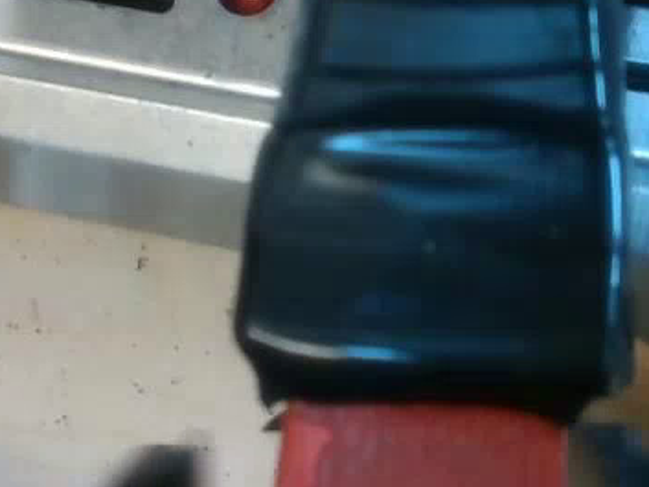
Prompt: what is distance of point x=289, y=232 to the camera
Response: 8.2 cm

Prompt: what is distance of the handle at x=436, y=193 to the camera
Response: 8.0 cm

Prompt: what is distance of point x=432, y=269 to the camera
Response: 7.9 cm

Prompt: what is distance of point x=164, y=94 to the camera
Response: 19.6 cm

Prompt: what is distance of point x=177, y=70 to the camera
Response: 19.6 cm

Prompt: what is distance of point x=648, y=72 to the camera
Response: 18.1 cm

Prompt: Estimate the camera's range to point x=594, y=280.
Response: 7.9 cm

